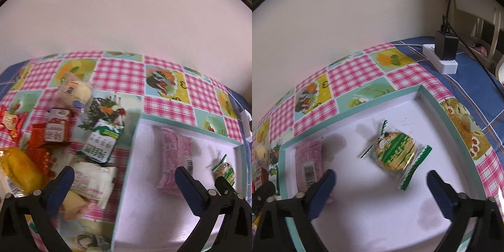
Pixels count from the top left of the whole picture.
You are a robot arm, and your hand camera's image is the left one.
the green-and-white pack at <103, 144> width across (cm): 4
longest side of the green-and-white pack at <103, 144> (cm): 6
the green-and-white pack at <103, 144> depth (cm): 17
